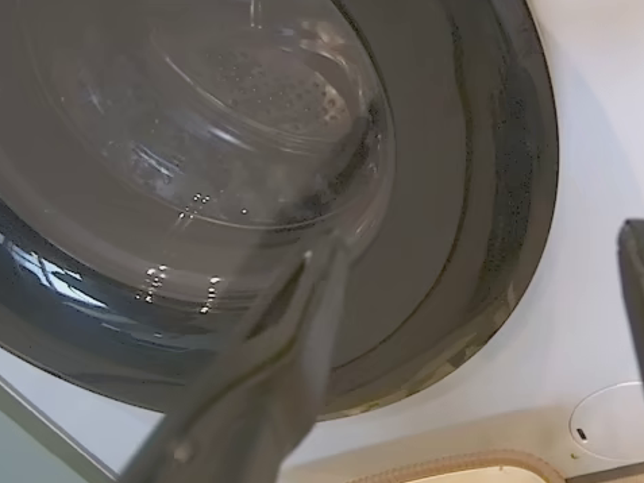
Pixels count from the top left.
### What's the front-to-back distance from the point at (411, 42) to the point at (415, 342), relative to the camera in inches?
5.4 inches farther.

### What's the front-to-back distance from the point at (477, 130) to the door at (150, 66), relative to the camera in inches?
3.8 inches farther.

### What's the front-to-back distance from the point at (467, 247) to the point at (501, 354), relative to the camera in inches?
4.1 inches farther.

